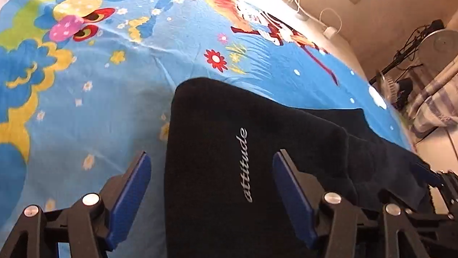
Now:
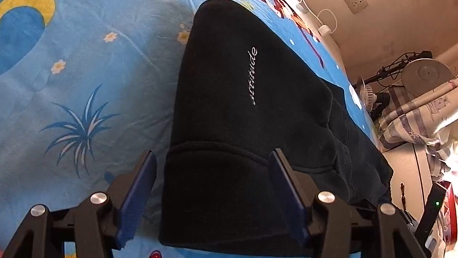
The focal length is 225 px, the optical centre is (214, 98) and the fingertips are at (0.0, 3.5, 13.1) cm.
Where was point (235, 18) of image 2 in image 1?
[215, 100]
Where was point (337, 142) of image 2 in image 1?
[360, 186]
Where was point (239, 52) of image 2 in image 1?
[227, 142]
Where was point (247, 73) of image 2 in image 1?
[239, 166]
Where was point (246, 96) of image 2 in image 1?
[240, 196]
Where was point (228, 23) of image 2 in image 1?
[208, 109]
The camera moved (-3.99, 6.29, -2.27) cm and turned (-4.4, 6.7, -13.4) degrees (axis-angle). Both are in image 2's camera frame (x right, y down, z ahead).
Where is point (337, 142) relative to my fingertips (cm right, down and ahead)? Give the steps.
In image 1: (360, 186)
Lens distortion: too large to triangulate
Depth ≈ 25.1 cm
Right of the camera ≈ 15.8 cm
Down from the camera ≈ 5.7 cm
Offset = (right, down, depth) - fingertips = (15.8, 5.7, 25.1) - (0.0, 3.5, 13.1) = (15.8, 2.2, 12.0) cm
Between the fingers? no
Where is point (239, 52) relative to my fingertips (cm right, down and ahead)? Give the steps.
In image 1: (227, 142)
Lens distortion: small
With the camera's turn undone = (227, 142) rotated by (4.4, -6.7, 13.4) degrees = (192, 123)
Disparity in y = 123 - 52 = 71 px
Pixels from centre = 123 - 98 = 25 px
Depth = (focal length · move down - pixels from centre · move ahead) / disparity = (225 · 6.29 - 25 · (-2.27)) / 71 = (1415.25 - (-56.75)) / 71 = 1472 / 71 = 20.7 cm
Right of the camera = (x - centre x) · depth / focal length = (239 - 214) · 20.7 / 225 = 2.3 cm
Down from the camera = (y - centre y) · depth / focal length = (52 - 98) · 20.7 / 225 = -4.2 cm
Offset = (right, down, depth) - fingertips = (2.3, -4.2, 20.7) - (0.0, 3.5, 13.1) = (2.3, -7.7, 7.6) cm
Between the fingers? no
